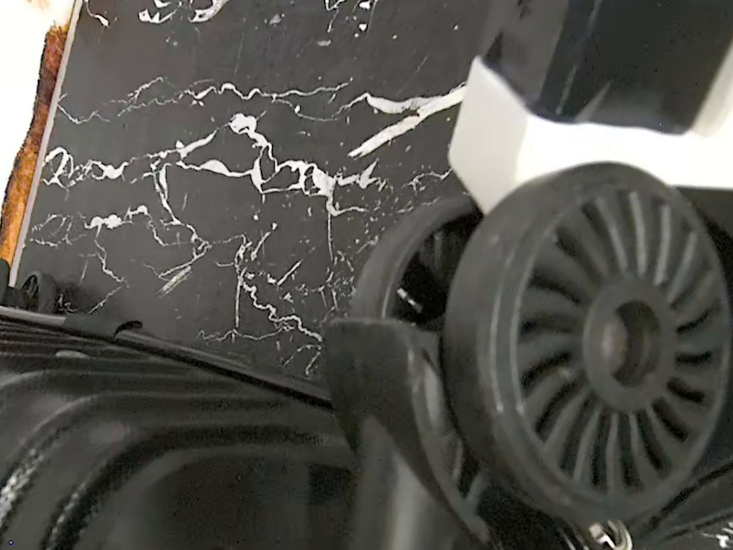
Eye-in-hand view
Q: How far is the spot at [570, 403] from where the picture was taken?
(A) 0.201 metres (B) 0.054 metres (C) 0.083 metres (D) 0.129 metres
A: (C)
Q: How far is the spot at [110, 202] from where the picture was taken?
(A) 0.430 metres (B) 0.892 metres
A: (A)
Q: How far is the spot at [238, 169] from where the picture was taken?
(A) 0.759 metres (B) 1.491 metres (C) 0.197 metres (D) 0.387 metres
A: (D)
Q: How far is the spot at [725, 178] from where the picture was taken?
(A) 0.105 metres (B) 0.056 metres (C) 0.194 metres
A: (A)
Q: How far is the spot at [38, 288] from where the picture was taken?
(A) 0.732 metres (B) 1.231 metres (C) 0.436 metres
A: (C)
Q: How far is the spot at [500, 269] from where the picture was taken?
(A) 0.048 metres (B) 0.081 metres
A: (B)
